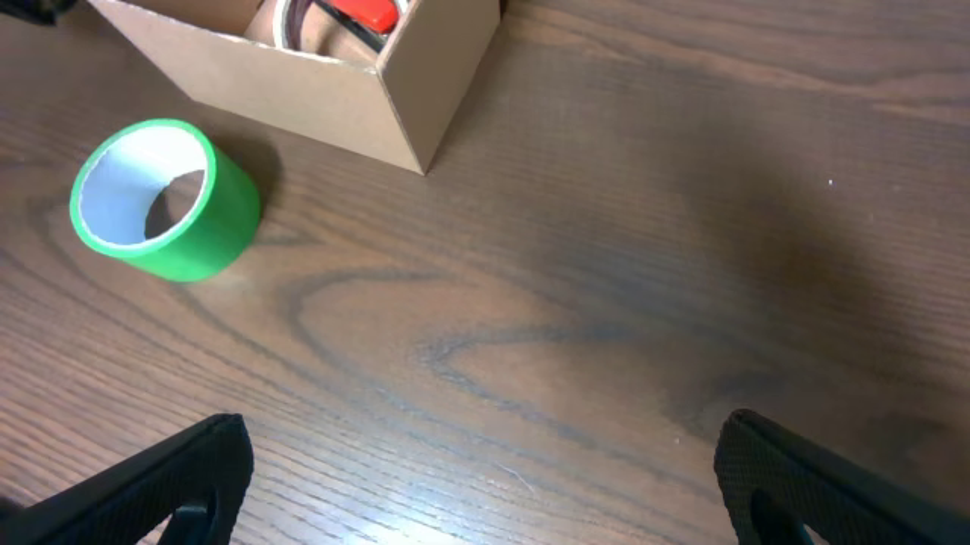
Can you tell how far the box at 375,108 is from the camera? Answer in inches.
10.1in
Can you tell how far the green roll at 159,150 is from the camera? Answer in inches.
12.1in
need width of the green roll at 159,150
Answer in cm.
9.9cm
